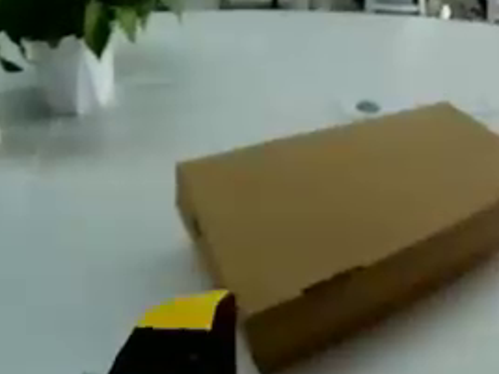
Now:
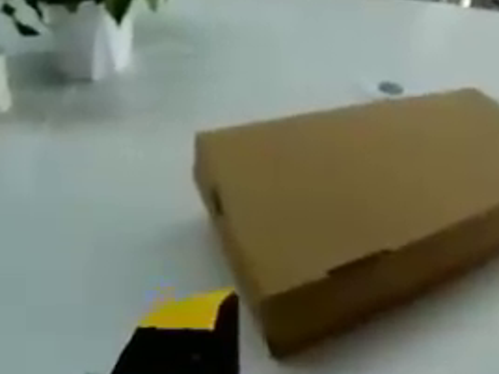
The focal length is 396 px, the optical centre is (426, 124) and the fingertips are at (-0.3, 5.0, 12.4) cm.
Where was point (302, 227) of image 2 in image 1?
[279, 248]
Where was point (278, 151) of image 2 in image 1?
[255, 175]
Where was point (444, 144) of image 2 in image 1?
[417, 159]
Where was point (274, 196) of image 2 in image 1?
[251, 219]
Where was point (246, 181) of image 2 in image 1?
[225, 205]
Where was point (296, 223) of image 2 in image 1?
[273, 244]
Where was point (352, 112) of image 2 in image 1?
[330, 133]
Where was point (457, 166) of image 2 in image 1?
[429, 180]
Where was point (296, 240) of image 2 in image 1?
[273, 261]
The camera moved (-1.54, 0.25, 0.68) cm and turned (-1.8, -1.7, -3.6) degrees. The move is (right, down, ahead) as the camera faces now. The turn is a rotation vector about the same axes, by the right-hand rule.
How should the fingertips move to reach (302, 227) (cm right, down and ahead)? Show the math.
In image 1: (279, 248)
Lens distortion: too large to triangulate
Estimated depth ≈ 22.2 cm
Right of the camera ≈ -7.4 cm
Down from the camera ≈ 6.1 cm
Offset = (right, down, depth) - fingertips = (-7.4, 6.1, 22.2) - (-0.3, 5.0, 12.4) = (-7.1, 1.1, 9.8) cm
Between the fingers? no
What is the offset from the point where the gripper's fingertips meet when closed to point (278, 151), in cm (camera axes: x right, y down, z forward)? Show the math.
In image 1: (255, 175)
Lens distortion: too large to triangulate
Estimated depth ≈ 27.5 cm
Right of the camera ≈ -10.9 cm
Down from the camera ≈ 2.0 cm
Offset = (right, down, depth) - fingertips = (-10.9, 2.0, 27.5) - (-0.3, 5.0, 12.4) = (-10.6, -3.0, 15.1) cm
Between the fingers? no
